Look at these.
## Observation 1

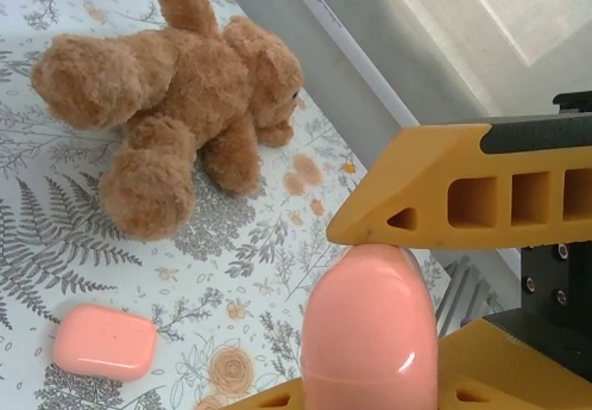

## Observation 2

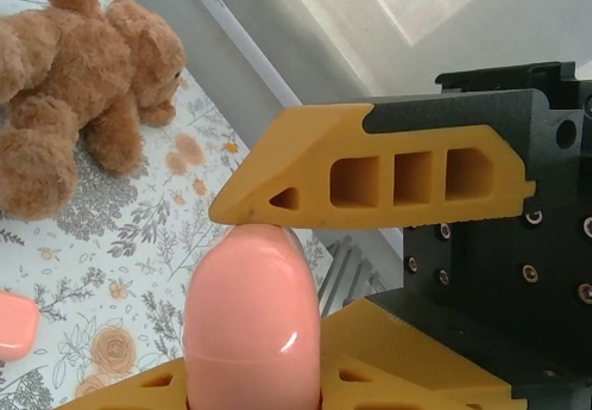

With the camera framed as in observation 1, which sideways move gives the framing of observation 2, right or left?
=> right
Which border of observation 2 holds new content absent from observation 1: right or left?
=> right
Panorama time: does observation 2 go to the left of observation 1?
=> no
